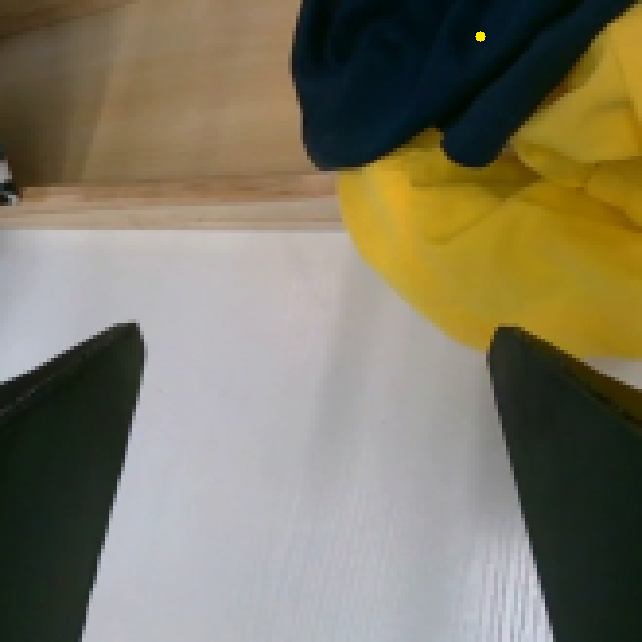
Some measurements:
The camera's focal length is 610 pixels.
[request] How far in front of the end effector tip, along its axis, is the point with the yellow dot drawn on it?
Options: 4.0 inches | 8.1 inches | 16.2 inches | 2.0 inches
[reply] 4.0 inches
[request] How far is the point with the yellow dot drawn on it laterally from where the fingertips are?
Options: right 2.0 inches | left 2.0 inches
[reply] right 2.0 inches
